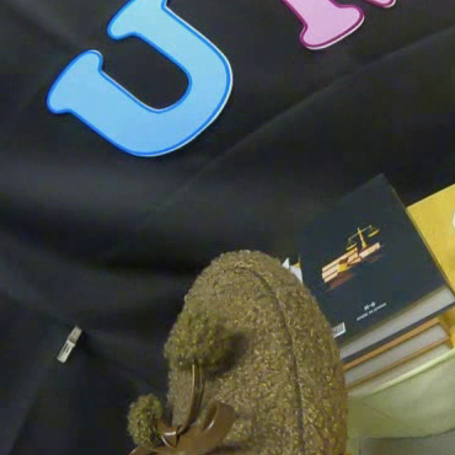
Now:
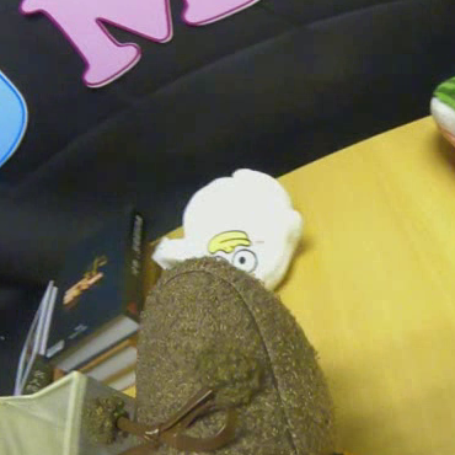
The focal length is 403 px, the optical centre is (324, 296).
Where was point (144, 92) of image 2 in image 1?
[367, 59]
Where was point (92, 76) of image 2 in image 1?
[311, 37]
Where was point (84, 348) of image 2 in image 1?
[379, 329]
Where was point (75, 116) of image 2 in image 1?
[286, 82]
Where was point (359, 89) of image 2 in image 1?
out of view
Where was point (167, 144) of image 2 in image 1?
[398, 115]
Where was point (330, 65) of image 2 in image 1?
out of view
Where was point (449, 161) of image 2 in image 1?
out of view
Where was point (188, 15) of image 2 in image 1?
out of view
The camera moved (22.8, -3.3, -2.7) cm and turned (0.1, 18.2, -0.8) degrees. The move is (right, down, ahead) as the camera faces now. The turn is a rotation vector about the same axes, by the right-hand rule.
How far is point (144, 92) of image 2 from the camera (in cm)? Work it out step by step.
Match in image 1: (367, 59)
Lens distortion: too large to triangulate
Depth ~ 58.2 cm
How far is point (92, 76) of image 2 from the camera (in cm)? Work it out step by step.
Match in image 1: (311, 37)
Lens distortion: too large to triangulate
Depth ~ 52.0 cm
